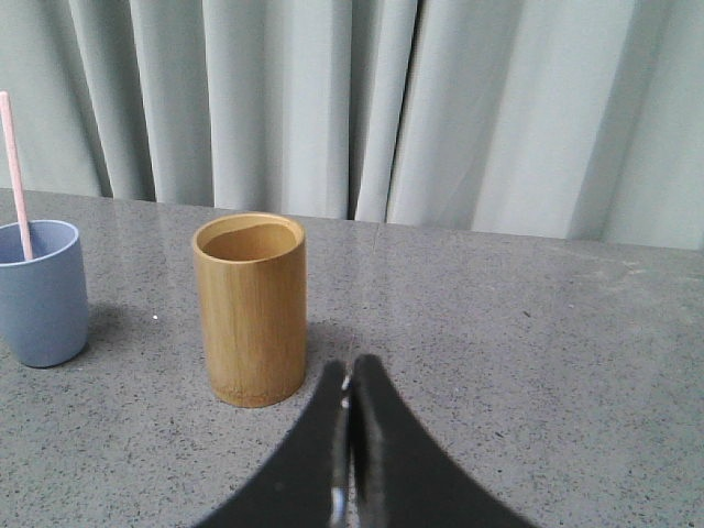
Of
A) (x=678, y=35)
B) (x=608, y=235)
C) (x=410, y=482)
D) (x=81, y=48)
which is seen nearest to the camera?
(x=410, y=482)

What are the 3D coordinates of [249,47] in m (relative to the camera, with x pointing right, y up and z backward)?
(-0.123, 0.252, -0.673)

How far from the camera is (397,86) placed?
646 mm

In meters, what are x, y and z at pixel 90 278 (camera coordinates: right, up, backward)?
(-0.271, -0.029, -0.575)

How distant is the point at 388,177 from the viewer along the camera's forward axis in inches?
27.86

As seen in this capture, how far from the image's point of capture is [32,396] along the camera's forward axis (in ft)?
1.369

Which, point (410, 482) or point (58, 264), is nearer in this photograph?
point (410, 482)

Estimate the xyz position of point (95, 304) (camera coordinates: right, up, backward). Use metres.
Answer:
(-0.247, -0.051, -0.533)

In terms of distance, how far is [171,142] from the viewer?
73.7cm

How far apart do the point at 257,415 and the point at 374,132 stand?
0.394 m

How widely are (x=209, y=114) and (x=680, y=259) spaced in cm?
62.9

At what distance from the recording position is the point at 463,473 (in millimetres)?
72

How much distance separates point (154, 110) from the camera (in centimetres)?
71.0

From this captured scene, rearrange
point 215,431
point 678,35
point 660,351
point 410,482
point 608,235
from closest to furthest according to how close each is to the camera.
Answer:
point 410,482
point 215,431
point 660,351
point 678,35
point 608,235

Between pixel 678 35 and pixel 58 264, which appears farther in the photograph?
pixel 678 35

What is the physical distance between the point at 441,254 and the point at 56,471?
0.445m

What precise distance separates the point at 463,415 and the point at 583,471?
88 mm

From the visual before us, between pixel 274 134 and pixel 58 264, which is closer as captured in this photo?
pixel 58 264

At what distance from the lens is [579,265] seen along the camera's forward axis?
0.638 meters

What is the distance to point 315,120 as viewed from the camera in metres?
0.683

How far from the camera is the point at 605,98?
61.5 centimetres

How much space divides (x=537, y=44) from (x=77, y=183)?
2.063 feet

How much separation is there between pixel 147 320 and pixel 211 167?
32.2 cm
